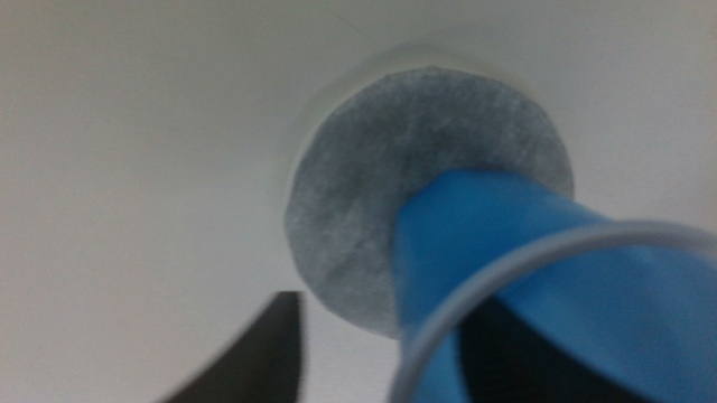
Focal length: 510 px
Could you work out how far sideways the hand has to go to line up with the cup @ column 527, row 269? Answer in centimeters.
right by 5 centimetres
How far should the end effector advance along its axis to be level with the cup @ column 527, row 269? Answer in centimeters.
roughly 4 centimetres
